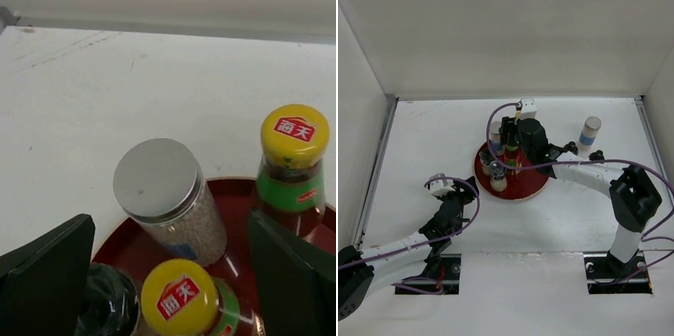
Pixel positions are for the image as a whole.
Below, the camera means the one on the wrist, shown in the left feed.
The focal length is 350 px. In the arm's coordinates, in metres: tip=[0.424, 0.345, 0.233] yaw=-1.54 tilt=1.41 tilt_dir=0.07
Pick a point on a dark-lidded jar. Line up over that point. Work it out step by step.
Dark-lidded jar: pixel (105, 308)
Where the gripper would land: (229, 305)
Gap right in the picture ~ -0.070 m
Gap up in the picture ~ -0.019 m
Picture right, in the arm's axes = (cos(yaw), sin(yaw)) = (cos(-1.54), sin(-1.54)) = (0.031, -1.000)
Picture up, in the arm's axes = (-sin(yaw), cos(yaw)) = (1.000, 0.031)
Move = gap right * picture right + gap up * picture up = -0.070 * (0.031, -1.000) + (-0.019) * (1.000, 0.031) = (-0.021, 0.069) m
Target = tip + move = (0.424, 0.345) + (-0.021, 0.069) = (0.403, 0.414) m
Distance to move = sqrt((-0.021)**2 + 0.069**2) = 0.072 m
Lined up to begin with (within 0.02 m)? 0.072 >= 0.02, so no
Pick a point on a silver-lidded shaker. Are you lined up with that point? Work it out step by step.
Silver-lidded shaker: pixel (158, 183)
Where the gripper would land: (229, 305)
Gap right in the picture ~ -0.022 m
Gap up in the picture ~ 0.049 m
Picture right, in the arm's axes = (cos(yaw), sin(yaw)) = (cos(-1.54), sin(-1.54)) = (0.031, -1.000)
Picture up, in the arm's axes = (-sin(yaw), cos(yaw)) = (1.000, 0.031)
Move = gap right * picture right + gap up * picture up = -0.022 * (0.031, -1.000) + 0.049 * (1.000, 0.031) = (0.048, 0.024) m
Target = tip + move = (0.424, 0.345) + (0.048, 0.024) = (0.472, 0.369) m
Distance to move = sqrt(0.048**2 + 0.024**2) = 0.054 m
Lined up (within 0.02 m)? 0.054 >= 0.02, so no
